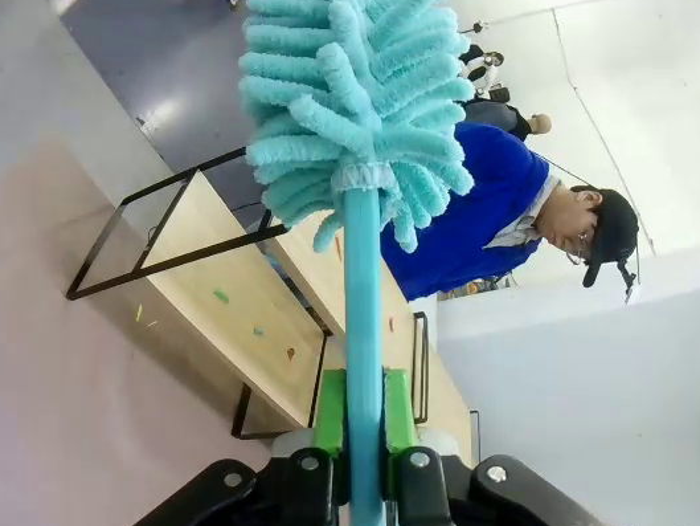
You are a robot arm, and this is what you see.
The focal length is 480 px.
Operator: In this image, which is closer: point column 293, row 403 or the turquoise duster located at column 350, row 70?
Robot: turquoise duster located at column 350, row 70
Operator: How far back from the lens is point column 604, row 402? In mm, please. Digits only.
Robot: 2589
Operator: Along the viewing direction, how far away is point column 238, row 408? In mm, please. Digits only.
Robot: 852
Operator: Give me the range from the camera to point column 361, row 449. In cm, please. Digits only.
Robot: 12.2
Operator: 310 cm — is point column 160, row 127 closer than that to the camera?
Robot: yes
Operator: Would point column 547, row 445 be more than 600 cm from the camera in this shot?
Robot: no
